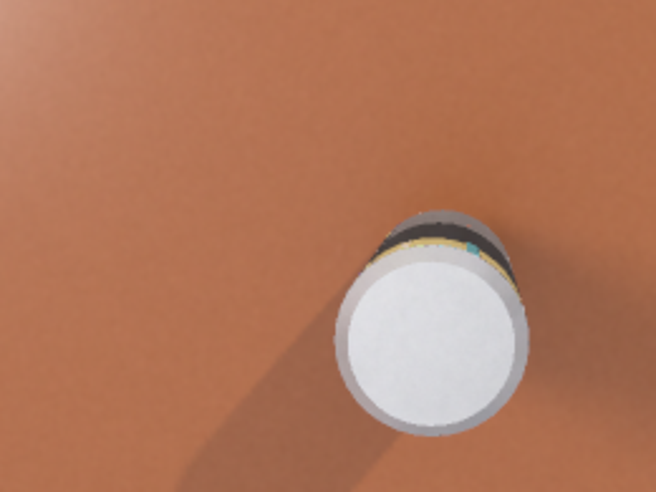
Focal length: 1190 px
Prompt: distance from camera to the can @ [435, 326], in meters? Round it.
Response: 0.32 m.

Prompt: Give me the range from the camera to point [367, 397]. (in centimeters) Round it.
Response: 32 cm.

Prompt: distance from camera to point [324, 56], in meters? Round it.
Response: 0.45 m.

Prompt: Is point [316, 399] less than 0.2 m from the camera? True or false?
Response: False.

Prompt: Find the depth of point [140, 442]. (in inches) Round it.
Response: 19 in.

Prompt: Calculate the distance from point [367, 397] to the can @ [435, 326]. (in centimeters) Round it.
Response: 3 cm.

